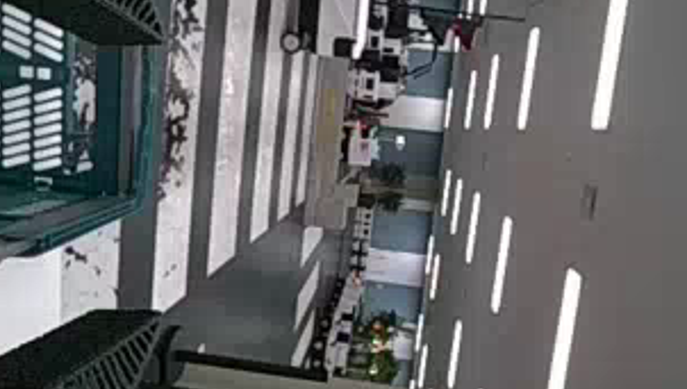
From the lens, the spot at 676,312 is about two hundred sixty-one centimetres away.
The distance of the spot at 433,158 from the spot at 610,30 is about one thousand fifty-one centimetres.
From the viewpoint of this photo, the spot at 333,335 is nine hundred thirty-four centimetres away.
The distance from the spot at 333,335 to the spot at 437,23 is five hundred ninety-three centimetres.
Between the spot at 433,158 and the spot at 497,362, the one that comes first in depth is the spot at 497,362.
